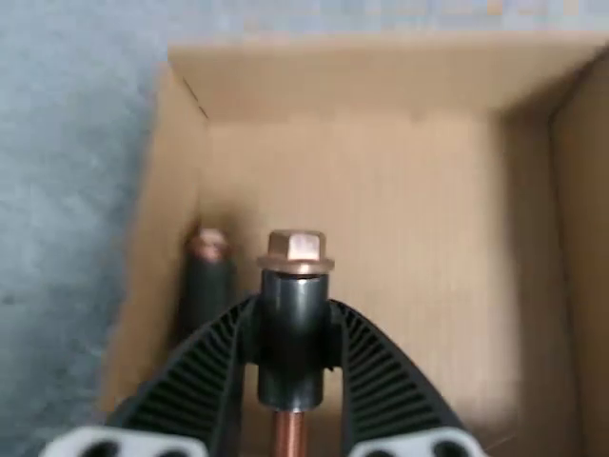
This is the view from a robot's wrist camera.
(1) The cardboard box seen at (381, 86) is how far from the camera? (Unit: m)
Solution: 0.165 m
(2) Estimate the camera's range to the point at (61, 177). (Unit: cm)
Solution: 20.2 cm
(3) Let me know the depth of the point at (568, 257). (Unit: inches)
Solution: 6.4 in
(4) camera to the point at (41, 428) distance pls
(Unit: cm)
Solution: 17.0 cm
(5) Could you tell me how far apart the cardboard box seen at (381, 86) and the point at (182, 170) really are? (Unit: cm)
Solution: 8.3 cm
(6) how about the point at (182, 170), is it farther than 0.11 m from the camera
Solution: yes
